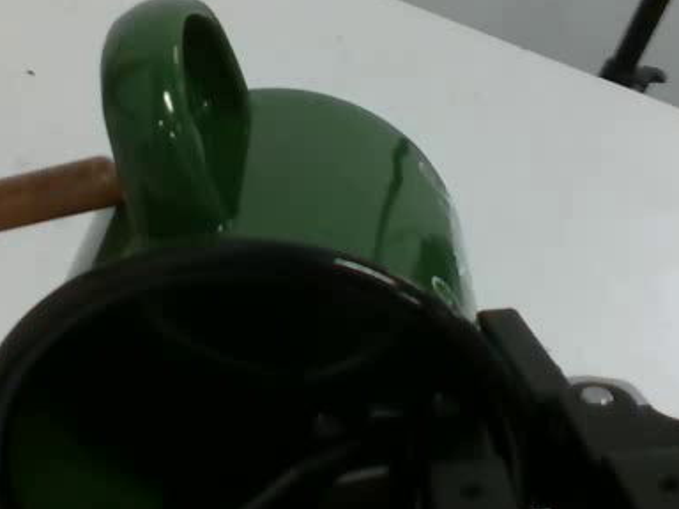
[request] I need to know which is nearer the camera, the green mug located at x=340, y=202 or the spot at pixel x=43, y=264.
[reply] The green mug located at x=340, y=202.
[request] How far is the spot at pixel x=396, y=37 from me, looking through this camera, in inches?
[reply] About 23.5 in.
[request] How far into the scene is the spot at pixel x=575, y=322, counting from the camera, in inches?
[reply] About 17.7 in.
[request] Checking: how far is the spot at pixel x=11, y=204 from my camera right now, in inches?
[reply] About 7.2 in.
[request] Measure the straight-line distance from the spot at pixel x=68, y=234 to the green mug located at x=340, y=202. (Unit: inches)
[reply] About 10.6 in.
